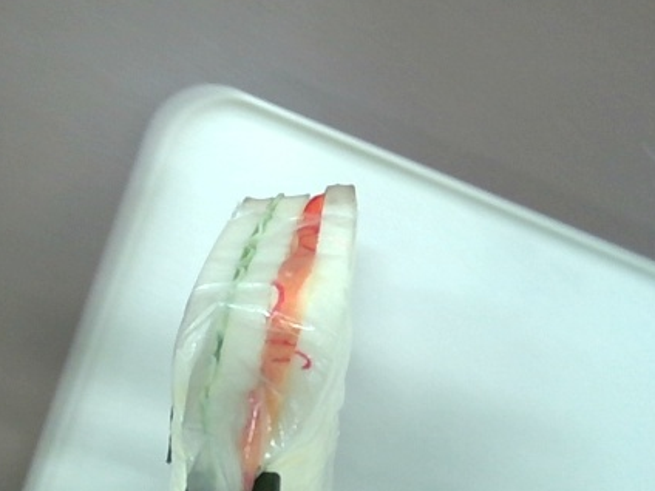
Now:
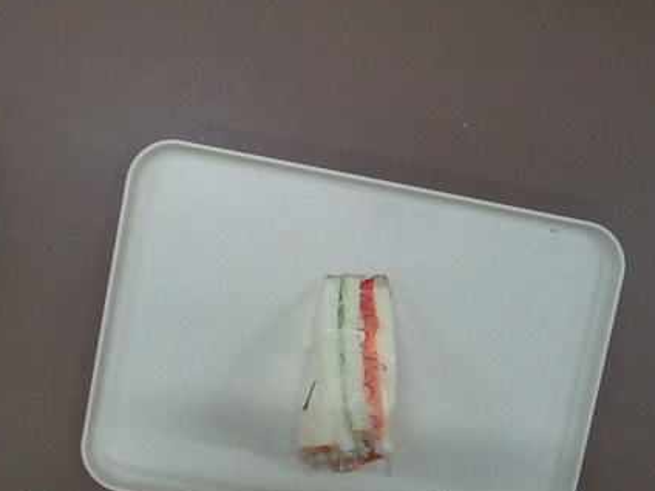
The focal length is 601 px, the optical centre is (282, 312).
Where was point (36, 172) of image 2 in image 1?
[20, 97]
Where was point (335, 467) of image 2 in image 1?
out of view
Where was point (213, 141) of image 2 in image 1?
[288, 102]
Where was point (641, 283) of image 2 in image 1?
out of view
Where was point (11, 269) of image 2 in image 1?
out of view
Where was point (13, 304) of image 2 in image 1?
out of view
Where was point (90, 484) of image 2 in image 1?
out of view
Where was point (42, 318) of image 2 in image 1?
out of view
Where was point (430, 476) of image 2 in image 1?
out of view
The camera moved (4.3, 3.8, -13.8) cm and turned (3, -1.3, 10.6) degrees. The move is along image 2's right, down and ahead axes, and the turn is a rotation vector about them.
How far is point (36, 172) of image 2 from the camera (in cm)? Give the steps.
In image 1: (20, 97)
Lens distortion: small
Without the rotation = (20, 97) rotated by (-3, 1.3, -10.6) degrees = (9, 183)
Shift in x = 9 − 36 = -27 px
Pixels from centre = 9 − 282 = -273 px
Depth = (focal length × move right − pixels from centre × move ahead) ÷ shift = (601 × 4.3 − (-273) × (-13.8)) ÷ (-27) = (2584.3 − 3767.4) ÷ (-27) = -1183.1 ÷ (-27) = 43.8 cm
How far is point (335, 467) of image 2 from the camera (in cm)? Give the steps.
In image 1: out of view, so can't triangulate
Depth ≈ 44.9 cm
